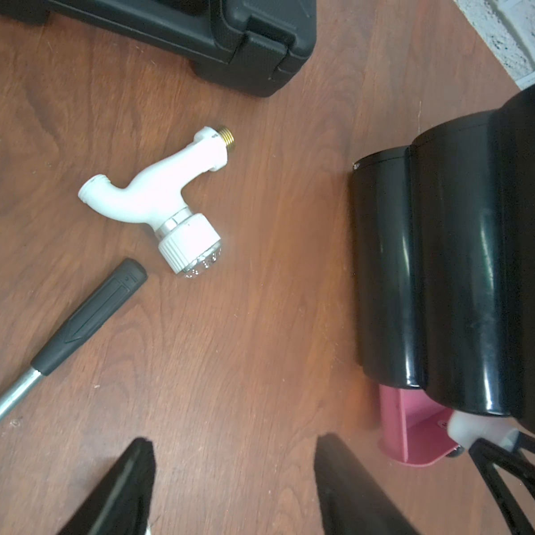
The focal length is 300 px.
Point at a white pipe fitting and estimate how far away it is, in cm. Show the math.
Location: (150, 203)
Edges: (154, 163), (202, 271)
Size in the image = √((202 − 154)² + (271 − 163)²) = 118 px
Physical size ≈ 7.1 cm
Depth = focal length × physical size ÷ size in the image = 300 × 7.1 ÷ 118 = 18.1 cm
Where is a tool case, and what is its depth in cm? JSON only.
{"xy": [248, 41], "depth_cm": 18.3}
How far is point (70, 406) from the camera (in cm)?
18.6
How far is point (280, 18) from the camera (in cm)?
18.2
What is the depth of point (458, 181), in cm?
20.7
